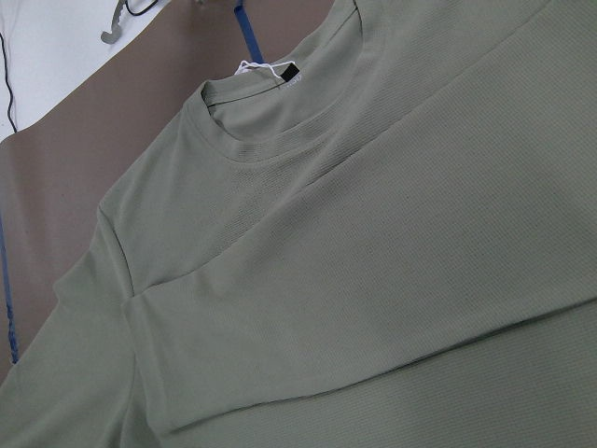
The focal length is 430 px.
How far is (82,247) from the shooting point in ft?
1.521

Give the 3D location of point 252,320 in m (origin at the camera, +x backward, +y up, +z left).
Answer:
(-0.347, -0.079, 0.038)

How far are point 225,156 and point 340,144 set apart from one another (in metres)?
0.113

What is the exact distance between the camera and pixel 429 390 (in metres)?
0.279

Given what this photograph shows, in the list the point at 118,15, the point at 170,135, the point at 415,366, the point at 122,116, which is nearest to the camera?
the point at 415,366

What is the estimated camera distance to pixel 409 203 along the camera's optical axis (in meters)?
0.304

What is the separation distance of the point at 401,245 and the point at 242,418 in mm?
184

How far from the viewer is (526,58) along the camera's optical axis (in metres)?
0.283

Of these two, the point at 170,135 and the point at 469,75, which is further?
the point at 170,135

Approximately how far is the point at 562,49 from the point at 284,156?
8.12 inches

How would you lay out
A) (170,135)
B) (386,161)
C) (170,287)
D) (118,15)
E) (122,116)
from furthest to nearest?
(118,15) → (122,116) → (170,135) → (170,287) → (386,161)

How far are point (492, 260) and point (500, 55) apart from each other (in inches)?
5.46

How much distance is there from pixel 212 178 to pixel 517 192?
249 millimetres

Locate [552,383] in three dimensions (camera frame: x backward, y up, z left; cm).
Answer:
(-24.9, -9.3, -14.6)

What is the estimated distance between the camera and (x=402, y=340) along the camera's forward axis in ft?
0.953

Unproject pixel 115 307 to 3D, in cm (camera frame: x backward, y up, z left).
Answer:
(-42.7, -8.4, 18.2)

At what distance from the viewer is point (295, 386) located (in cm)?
32.0

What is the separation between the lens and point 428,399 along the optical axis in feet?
0.914

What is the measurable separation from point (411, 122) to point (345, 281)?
12.5 cm

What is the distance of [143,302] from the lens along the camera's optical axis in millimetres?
408

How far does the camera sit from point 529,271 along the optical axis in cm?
26.1

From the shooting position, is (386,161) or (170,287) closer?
(386,161)

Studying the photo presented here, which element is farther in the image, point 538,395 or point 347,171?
point 347,171
